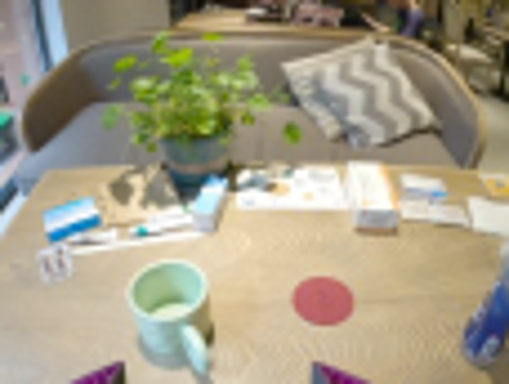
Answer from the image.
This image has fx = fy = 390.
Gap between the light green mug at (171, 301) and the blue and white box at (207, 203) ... 6in
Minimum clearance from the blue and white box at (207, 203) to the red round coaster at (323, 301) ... 7in
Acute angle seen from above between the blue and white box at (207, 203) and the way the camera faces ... 9°
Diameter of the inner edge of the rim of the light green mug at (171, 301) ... 4in
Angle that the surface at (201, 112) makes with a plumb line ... 42°
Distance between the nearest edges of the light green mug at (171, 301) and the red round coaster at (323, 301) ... 5in
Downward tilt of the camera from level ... 35°
